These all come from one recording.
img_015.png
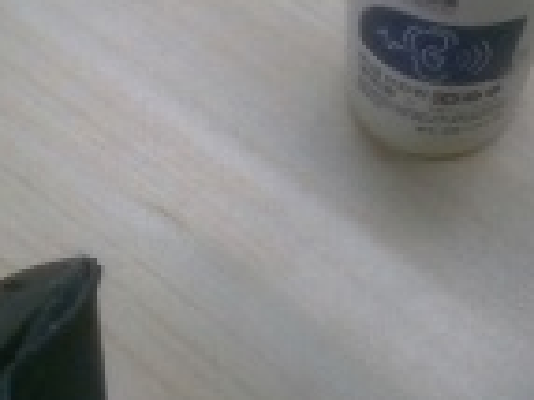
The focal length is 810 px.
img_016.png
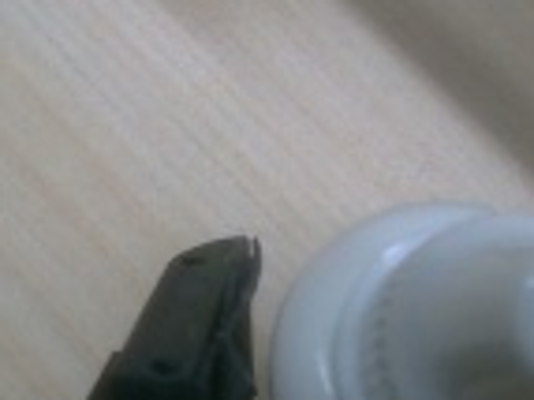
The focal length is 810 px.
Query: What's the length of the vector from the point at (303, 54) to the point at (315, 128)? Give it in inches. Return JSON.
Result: {"value_in": 0.5}
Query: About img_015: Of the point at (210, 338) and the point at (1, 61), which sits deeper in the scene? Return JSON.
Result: {"value": "point at (1, 61)"}
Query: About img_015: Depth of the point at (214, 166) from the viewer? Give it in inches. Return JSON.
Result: {"value_in": 5.6}
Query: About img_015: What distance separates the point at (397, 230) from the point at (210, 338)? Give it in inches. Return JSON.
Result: {"value_in": 1.4}
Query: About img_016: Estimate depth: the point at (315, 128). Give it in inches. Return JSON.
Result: {"value_in": 5.0}
